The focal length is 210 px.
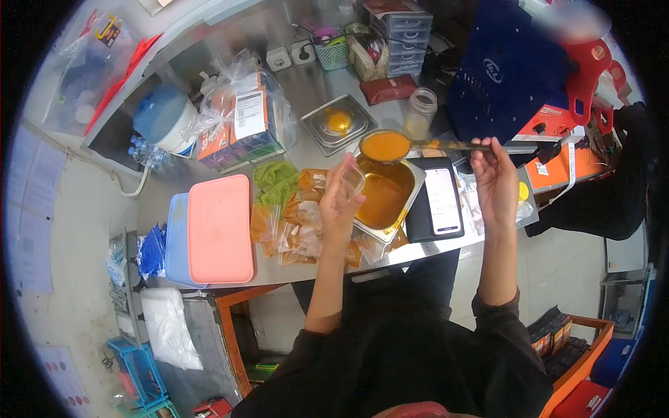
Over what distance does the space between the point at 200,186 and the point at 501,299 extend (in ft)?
2.621

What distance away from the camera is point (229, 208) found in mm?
556

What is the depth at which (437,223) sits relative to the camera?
17.94 inches

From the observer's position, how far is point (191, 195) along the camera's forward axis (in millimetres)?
569

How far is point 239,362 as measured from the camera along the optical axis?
1.769 feet

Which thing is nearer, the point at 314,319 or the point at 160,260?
the point at 314,319

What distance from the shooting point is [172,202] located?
605 millimetres

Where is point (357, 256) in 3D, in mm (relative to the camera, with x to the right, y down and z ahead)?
(53, 98, 492)

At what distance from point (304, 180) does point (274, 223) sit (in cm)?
13.0

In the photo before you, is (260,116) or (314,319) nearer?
(314,319)

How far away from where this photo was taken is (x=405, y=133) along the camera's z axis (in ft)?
1.547

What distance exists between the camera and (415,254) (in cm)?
66.4

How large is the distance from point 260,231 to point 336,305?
0.272 meters

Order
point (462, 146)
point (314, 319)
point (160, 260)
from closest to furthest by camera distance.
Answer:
point (462, 146)
point (314, 319)
point (160, 260)

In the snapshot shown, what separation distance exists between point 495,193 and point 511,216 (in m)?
0.040

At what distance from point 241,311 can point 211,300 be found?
766 mm

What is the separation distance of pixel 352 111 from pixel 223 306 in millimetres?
720

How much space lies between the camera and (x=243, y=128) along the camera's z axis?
462 millimetres

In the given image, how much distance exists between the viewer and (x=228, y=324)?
0.564 meters

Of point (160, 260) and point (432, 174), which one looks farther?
point (160, 260)

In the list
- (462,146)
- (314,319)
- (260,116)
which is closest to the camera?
(462,146)

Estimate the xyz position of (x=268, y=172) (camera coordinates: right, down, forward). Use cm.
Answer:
(-18.3, -11.7, 56.3)

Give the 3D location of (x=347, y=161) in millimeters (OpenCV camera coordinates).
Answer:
(21, -83, 327)
